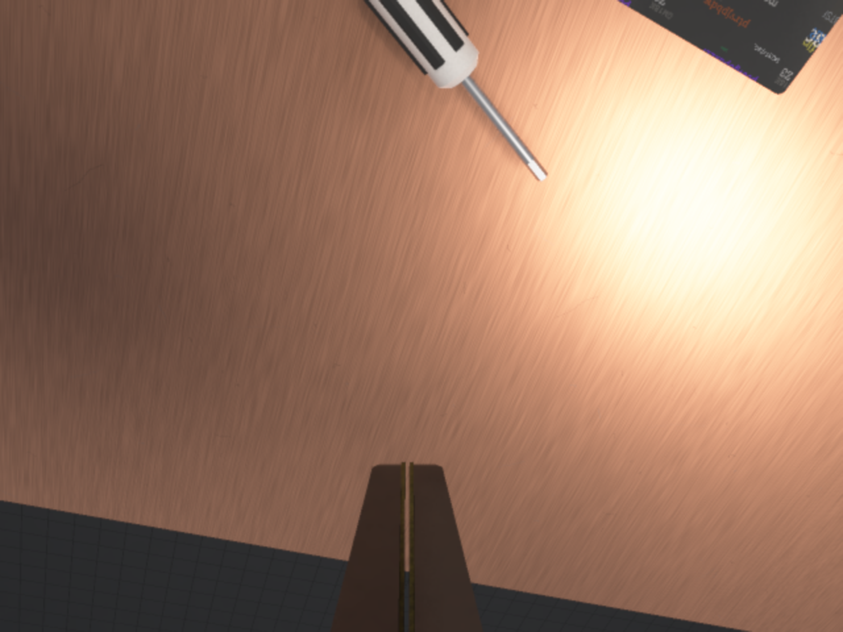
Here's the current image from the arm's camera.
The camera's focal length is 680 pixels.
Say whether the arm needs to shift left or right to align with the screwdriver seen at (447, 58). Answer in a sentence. The side of the gripper that the screwdriver seen at (447, 58) is on is the right.
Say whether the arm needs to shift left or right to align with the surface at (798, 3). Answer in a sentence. The side of the gripper that the surface at (798, 3) is on is the right.
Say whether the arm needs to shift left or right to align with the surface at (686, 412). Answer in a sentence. The side of the gripper that the surface at (686, 412) is on is the right.
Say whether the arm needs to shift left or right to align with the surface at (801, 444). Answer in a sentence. The side of the gripper that the surface at (801, 444) is on is the right.
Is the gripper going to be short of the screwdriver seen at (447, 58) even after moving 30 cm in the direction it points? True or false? False
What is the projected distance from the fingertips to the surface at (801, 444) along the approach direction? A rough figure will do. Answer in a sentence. The fingertips would draw even with the surface at (801, 444) after a forward move of 19 cm.
